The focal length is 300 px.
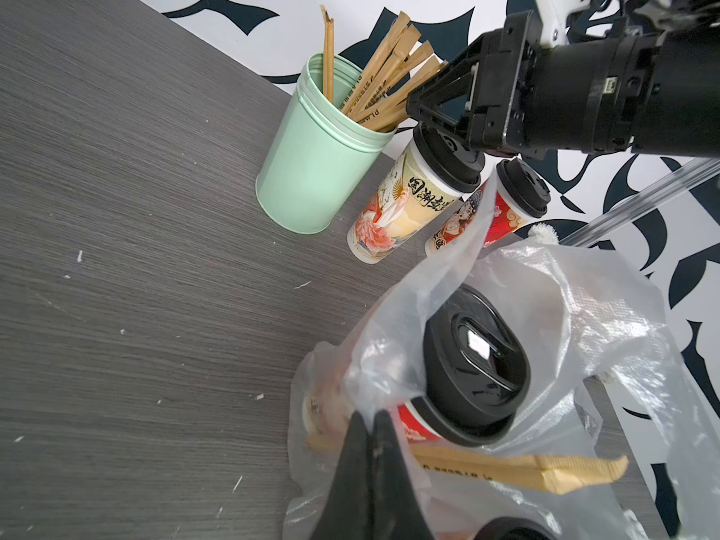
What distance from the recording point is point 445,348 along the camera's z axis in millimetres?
149

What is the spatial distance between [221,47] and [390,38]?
0.338 m

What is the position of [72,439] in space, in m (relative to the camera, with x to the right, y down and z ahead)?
(-0.176, 0.097, 0.192)

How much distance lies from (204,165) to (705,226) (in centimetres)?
94.0

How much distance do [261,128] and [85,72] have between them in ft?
0.600

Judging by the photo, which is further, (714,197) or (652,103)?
(714,197)

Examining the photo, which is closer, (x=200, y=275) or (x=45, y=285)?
(x=45, y=285)

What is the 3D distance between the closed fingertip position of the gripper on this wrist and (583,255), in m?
0.162

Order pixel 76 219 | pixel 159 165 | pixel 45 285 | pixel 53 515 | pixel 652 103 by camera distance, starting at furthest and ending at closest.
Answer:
pixel 159 165
pixel 76 219
pixel 45 285
pixel 53 515
pixel 652 103

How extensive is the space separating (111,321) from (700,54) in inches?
14.93

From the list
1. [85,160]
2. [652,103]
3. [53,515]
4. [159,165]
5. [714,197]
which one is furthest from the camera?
[714,197]

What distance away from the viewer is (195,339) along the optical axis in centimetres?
25.4

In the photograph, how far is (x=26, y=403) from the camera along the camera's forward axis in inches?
7.41

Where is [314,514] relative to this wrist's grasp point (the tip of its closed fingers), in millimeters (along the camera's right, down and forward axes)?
(-35, 124, 136)

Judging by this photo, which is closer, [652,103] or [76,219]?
[652,103]

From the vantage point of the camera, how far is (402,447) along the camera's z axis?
0.313 ft

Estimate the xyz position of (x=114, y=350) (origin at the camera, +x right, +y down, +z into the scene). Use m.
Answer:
(-0.176, 0.054, 0.222)

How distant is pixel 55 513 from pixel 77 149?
0.260 meters

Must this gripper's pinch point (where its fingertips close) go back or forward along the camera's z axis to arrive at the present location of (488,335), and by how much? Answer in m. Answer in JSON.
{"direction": "forward", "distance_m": 0.076}

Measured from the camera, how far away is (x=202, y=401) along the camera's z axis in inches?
9.35

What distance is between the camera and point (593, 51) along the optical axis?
16.0 cm

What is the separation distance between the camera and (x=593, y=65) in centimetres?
15.8

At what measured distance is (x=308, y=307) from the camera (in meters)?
0.330

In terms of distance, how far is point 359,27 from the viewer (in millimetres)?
456

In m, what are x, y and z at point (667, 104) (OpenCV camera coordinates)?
(0.151, -0.076, 0.143)

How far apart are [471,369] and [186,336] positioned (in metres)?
0.222

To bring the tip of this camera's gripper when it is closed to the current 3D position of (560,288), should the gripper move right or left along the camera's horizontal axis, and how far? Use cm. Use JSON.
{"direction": "right", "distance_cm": 11.5}
